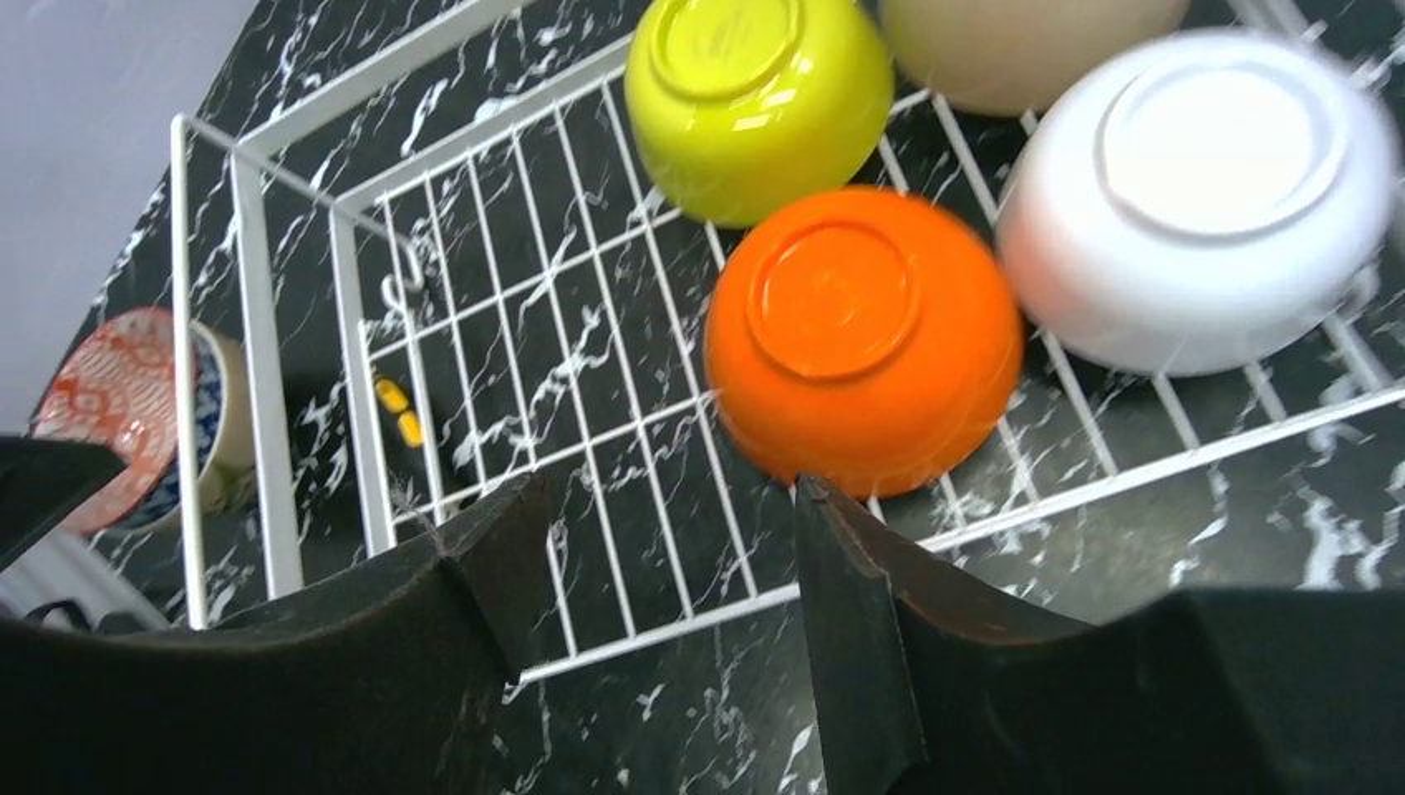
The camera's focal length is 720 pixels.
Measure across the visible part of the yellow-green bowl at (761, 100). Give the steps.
True span ≈ 10.3 cm
Opposite edges: (628, 114), (888, 114)
Span in the image = 888 − 628 = 260 px
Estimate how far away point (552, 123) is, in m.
0.407
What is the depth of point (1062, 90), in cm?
26.0
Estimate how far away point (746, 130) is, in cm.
26.3
